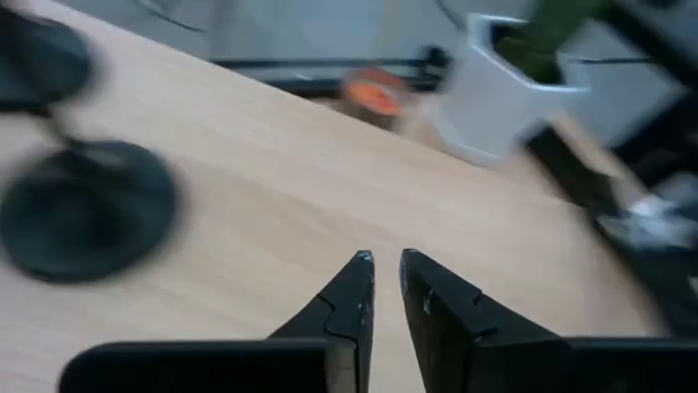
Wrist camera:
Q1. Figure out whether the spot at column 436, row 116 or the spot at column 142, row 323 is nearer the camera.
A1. spot at column 142, row 323

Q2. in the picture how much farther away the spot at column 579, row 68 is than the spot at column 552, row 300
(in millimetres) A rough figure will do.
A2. 211

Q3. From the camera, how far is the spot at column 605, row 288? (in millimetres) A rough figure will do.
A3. 216

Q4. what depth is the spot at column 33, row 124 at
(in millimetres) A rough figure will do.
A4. 164

